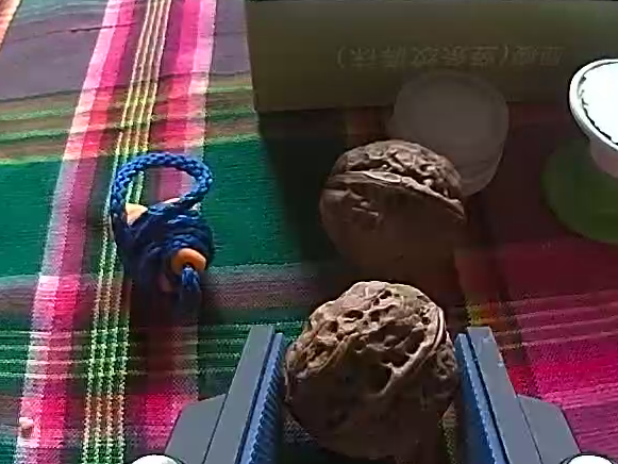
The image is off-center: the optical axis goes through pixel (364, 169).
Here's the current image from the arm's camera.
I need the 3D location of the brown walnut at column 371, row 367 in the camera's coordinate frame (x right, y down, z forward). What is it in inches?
(0.0, 1.2, 4.0)
